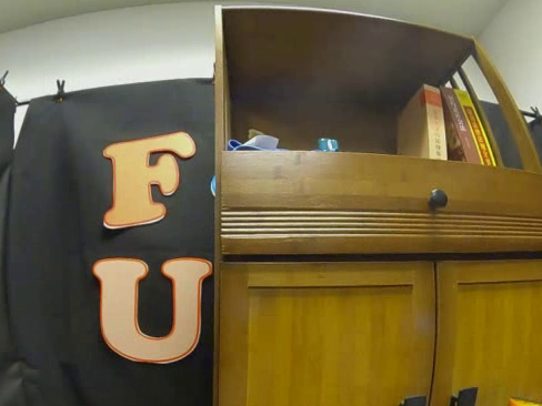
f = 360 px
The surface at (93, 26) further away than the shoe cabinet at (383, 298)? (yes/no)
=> yes
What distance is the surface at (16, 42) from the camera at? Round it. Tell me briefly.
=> Approximately 2.15 m.
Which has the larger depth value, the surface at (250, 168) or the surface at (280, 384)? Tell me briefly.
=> Probably the surface at (250, 168).
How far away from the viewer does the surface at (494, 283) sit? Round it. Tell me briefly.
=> Approximately 0.42 m.
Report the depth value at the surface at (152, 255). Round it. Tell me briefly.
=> The surface at (152, 255) sits about 0.91 m away.
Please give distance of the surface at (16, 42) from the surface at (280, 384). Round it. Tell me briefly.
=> Best guess: 3.31 m.
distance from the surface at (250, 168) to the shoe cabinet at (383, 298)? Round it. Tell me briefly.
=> The distance is about 0.25 m.
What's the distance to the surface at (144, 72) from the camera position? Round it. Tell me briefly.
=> The depth is 1.24 m.
